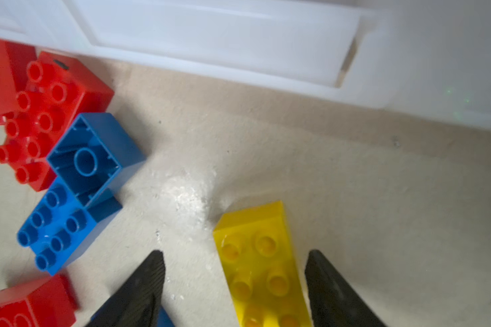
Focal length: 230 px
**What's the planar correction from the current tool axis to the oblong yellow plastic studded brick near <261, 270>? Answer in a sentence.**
Move 0.012 m to the right and 0.002 m down to align with the oblong yellow plastic studded brick near <261, 270>.

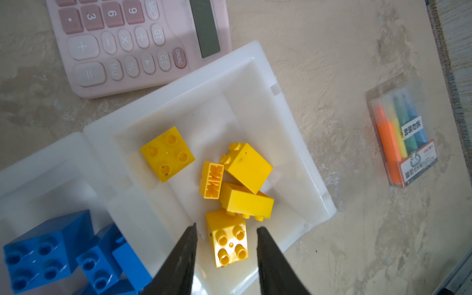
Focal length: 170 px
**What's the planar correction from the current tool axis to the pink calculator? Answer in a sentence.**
Move 0.085 m to the left and 0.093 m up to align with the pink calculator.

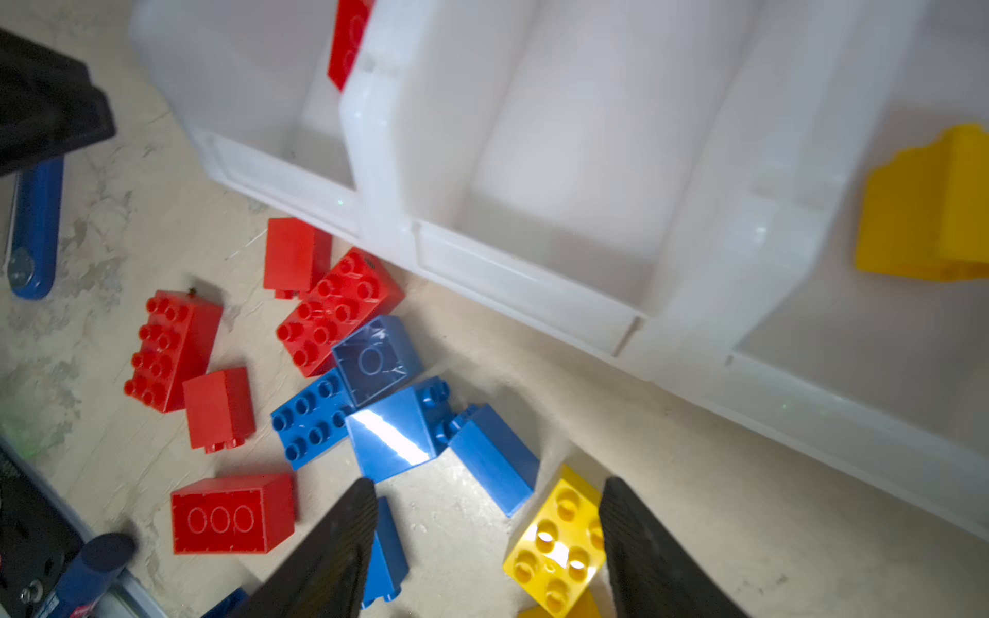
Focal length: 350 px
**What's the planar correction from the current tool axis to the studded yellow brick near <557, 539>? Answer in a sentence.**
Move 0.031 m to the right and 0.065 m down to align with the studded yellow brick near <557, 539>.

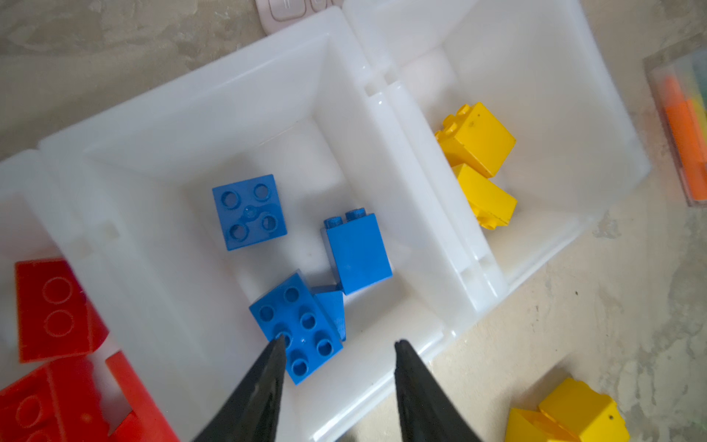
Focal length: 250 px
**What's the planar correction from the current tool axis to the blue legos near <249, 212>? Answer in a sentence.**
Move 0.047 m to the left and 0.031 m up to align with the blue legos near <249, 212>.

